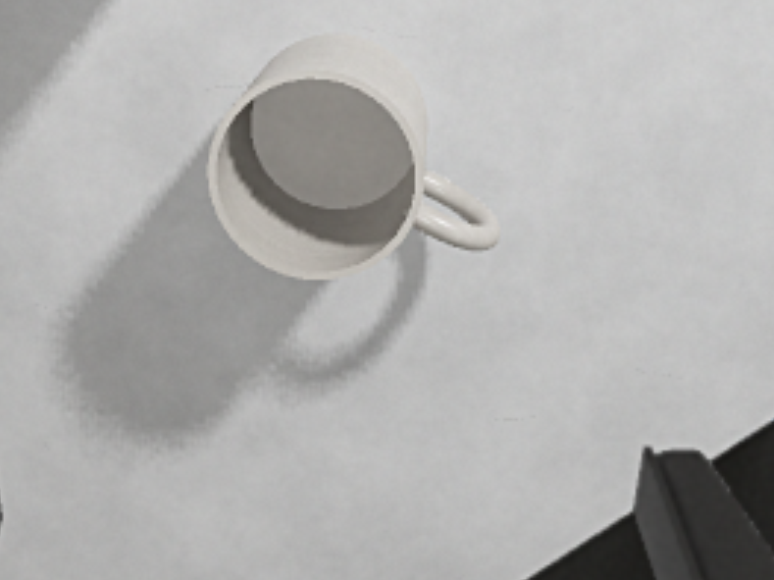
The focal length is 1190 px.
> teleop check: sideways distance from claw to the mug at x=334, y=163?
Right: 0.3 inches.
> What advance is still needed to bring the fingertips level with the mug at x=334, y=163?
14.1 inches.
> What is the Euclidean distance from the gripper fingertips to the surface at x=257, y=428?
17.2 inches.
> Measured only along the gripper's pointing direction, how far away from the fingertips is the surface at x=684, y=378?
12.8 inches.
> Gripper needs to go left or right to reach the surface at x=684, y=378?
Right.
